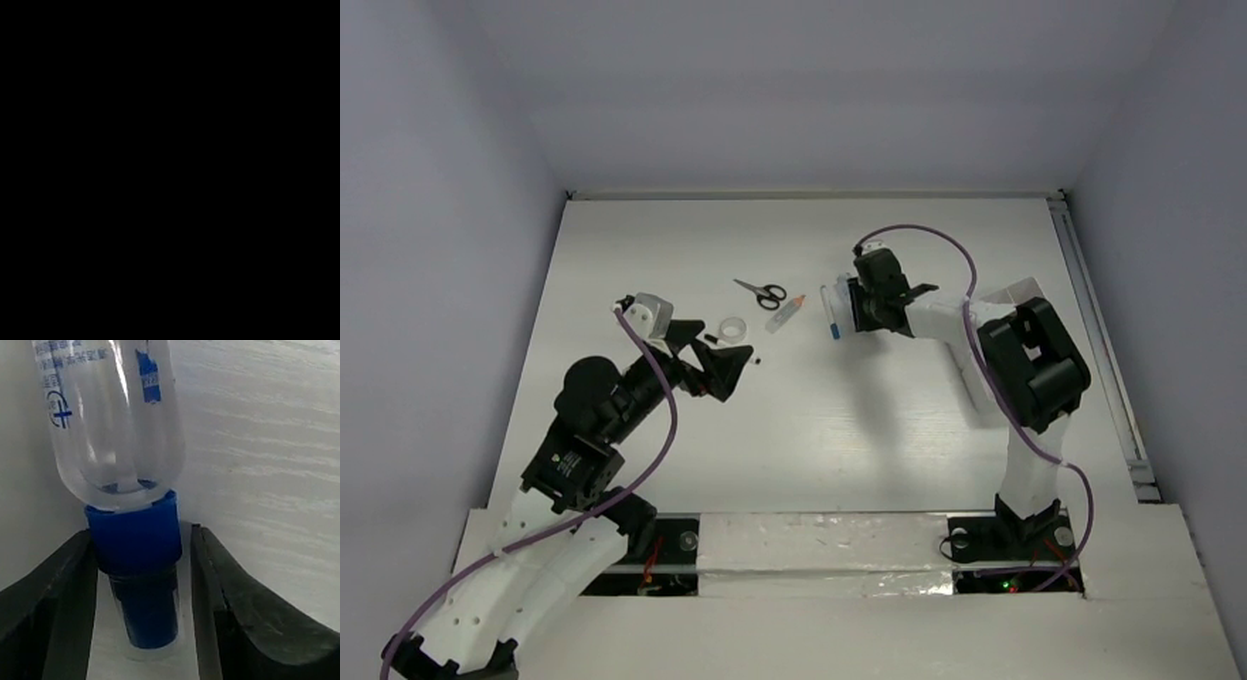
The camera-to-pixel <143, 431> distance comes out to twelve centimetres.
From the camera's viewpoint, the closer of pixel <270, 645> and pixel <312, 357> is pixel <270, 645>.
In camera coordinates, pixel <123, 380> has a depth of twelve centimetres.
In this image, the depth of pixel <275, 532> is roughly fifteen centimetres.
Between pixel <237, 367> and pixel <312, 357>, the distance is two centimetres.
